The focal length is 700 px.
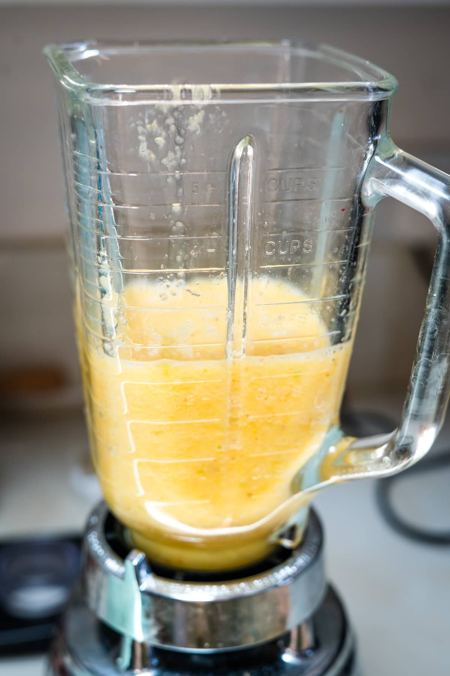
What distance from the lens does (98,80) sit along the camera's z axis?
0.40 meters

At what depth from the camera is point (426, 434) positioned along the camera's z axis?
337 mm

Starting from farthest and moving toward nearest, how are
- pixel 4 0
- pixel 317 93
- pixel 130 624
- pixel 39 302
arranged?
1. pixel 39 302
2. pixel 4 0
3. pixel 130 624
4. pixel 317 93

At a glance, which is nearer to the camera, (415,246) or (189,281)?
(189,281)

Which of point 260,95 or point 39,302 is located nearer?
point 260,95

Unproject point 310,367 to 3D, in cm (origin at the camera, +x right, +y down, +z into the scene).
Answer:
(4, 1, 34)

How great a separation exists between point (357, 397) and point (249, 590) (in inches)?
18.3

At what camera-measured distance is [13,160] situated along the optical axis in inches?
26.8

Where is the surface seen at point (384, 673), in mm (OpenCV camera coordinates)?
(114, 239, 499)

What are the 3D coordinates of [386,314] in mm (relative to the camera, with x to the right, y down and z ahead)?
(181, -26, 788)

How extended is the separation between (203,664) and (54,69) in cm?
31

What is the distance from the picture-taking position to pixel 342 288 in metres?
0.34

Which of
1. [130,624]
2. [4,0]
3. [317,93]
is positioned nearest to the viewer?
[317,93]

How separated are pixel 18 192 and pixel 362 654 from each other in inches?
20.4

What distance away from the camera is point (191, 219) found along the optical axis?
0.31 metres

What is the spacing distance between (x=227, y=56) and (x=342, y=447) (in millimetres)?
238

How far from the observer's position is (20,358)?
0.75 metres

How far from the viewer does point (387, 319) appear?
790 millimetres

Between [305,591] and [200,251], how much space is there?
199 millimetres

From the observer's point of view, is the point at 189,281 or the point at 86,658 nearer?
the point at 189,281

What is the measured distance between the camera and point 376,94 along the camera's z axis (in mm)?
298

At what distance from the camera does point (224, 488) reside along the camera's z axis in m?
0.36

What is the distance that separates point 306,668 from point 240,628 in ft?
0.17
